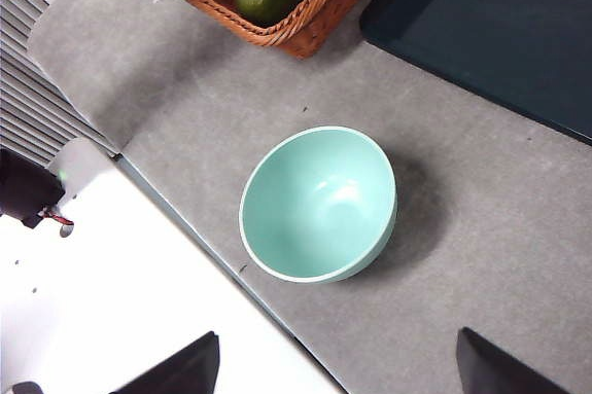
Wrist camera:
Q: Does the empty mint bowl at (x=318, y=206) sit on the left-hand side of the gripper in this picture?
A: yes
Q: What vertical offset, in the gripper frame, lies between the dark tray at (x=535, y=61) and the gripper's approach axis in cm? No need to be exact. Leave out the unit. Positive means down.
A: -7
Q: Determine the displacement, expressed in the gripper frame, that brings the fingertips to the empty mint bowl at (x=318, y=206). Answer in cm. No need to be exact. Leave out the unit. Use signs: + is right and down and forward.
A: -2, 5, 26
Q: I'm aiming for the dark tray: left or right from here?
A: right
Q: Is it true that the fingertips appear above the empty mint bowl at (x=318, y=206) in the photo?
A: no
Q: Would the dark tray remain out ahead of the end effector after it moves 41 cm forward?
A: no
